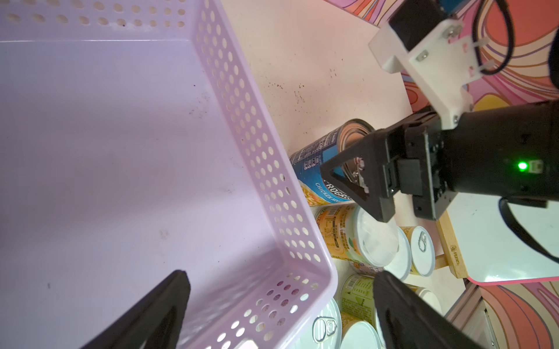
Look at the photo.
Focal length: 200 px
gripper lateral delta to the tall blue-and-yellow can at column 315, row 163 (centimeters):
4.1 right
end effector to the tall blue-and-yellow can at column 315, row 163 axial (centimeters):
14.4
